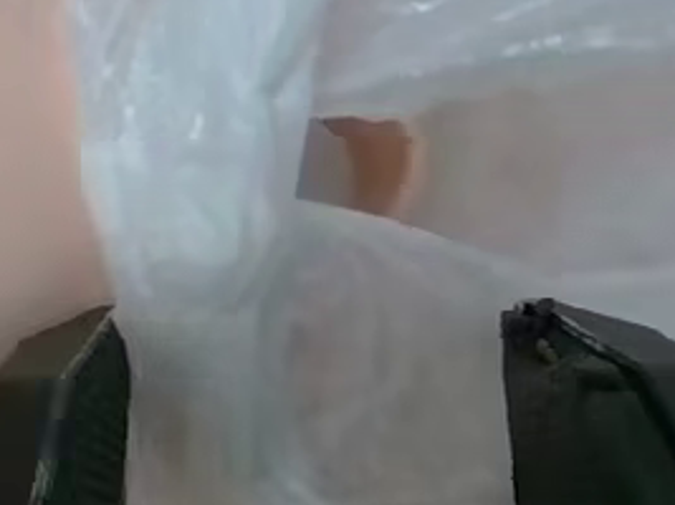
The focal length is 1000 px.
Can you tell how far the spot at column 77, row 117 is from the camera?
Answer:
8.9 cm
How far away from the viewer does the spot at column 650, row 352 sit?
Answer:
8.3 cm
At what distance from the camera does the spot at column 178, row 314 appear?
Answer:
8.8 cm
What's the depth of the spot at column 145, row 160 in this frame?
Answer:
8.7 cm
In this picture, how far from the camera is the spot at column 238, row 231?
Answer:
8.8 cm
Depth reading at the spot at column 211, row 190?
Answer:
8.7 cm
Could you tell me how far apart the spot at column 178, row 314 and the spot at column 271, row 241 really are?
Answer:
1.1 cm
